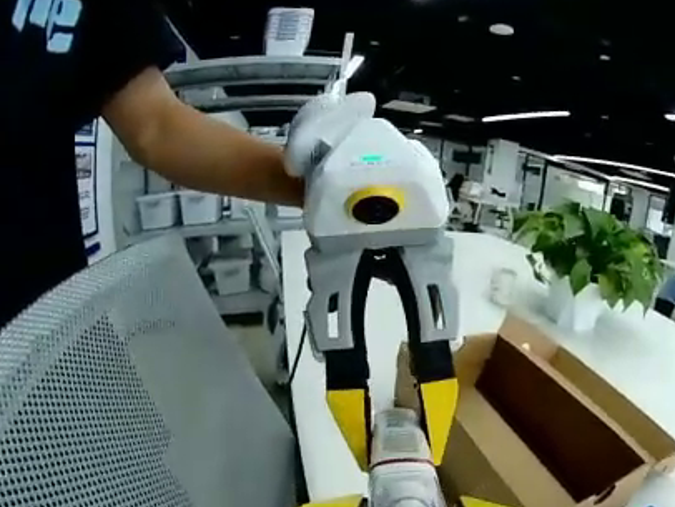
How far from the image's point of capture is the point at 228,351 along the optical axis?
32.3 cm

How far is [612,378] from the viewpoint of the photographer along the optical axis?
1.537 feet

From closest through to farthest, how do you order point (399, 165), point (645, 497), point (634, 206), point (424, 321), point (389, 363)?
point (399, 165)
point (424, 321)
point (645, 497)
point (389, 363)
point (634, 206)

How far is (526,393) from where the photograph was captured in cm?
37.2

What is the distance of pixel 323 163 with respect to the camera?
0.545ft

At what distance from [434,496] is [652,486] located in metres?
0.41

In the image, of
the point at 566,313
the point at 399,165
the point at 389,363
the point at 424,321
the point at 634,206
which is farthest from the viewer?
the point at 634,206

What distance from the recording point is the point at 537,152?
541.7 cm

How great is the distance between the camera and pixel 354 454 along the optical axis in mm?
161

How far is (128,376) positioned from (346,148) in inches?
6.72

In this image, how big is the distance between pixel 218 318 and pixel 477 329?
0.53m

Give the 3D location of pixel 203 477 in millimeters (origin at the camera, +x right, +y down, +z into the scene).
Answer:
(-98, 139, 187)

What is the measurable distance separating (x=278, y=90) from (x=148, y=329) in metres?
3.65

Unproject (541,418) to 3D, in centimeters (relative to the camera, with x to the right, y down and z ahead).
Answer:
(24.3, 19.2, 33.6)

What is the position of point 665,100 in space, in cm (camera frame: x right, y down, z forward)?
(349.0, -213.3, 245.4)

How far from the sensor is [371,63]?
14.257ft

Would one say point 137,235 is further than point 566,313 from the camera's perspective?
Yes

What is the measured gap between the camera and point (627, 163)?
422.2cm

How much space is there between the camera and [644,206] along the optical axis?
4233 millimetres

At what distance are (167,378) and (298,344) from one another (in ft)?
1.31

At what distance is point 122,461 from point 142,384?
2.12 inches

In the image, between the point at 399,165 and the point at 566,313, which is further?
the point at 566,313

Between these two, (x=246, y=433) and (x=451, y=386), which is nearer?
(x=451, y=386)
